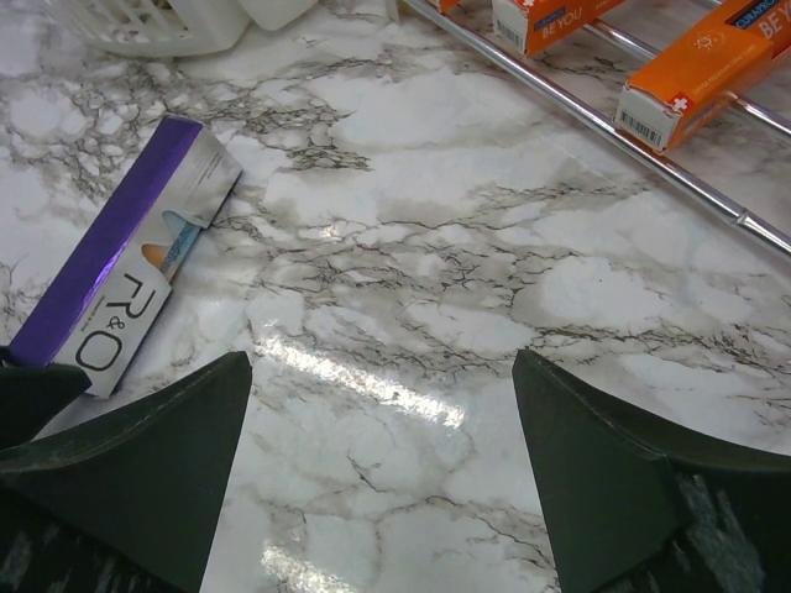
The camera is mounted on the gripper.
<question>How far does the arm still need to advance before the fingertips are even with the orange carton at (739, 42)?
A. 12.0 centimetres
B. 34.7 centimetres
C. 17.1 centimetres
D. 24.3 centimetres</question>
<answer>C</answer>
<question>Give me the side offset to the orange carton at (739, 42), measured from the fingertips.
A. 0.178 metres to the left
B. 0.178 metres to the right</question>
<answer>B</answer>
